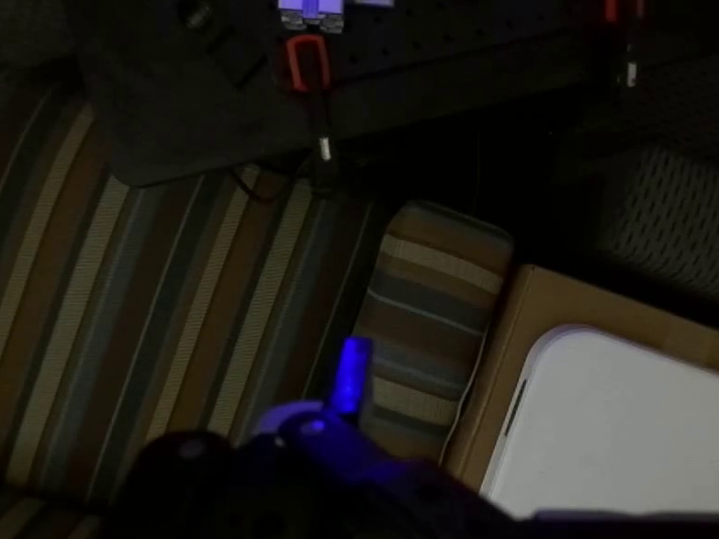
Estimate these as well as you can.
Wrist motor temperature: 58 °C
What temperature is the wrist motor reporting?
58 °C
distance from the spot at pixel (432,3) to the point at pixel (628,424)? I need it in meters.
about 0.426 meters
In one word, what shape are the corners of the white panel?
Rounded
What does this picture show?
A dim view past a blue-lit gripper shows striped upholstery, a white panel with rounded corners on a brown surface, and a dark board with red-and-black clamps.
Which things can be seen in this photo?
Striped cushions, white panel, dark board, red-and-black clamps, gripper
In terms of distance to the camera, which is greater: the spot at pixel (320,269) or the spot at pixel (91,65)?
the spot at pixel (320,269)
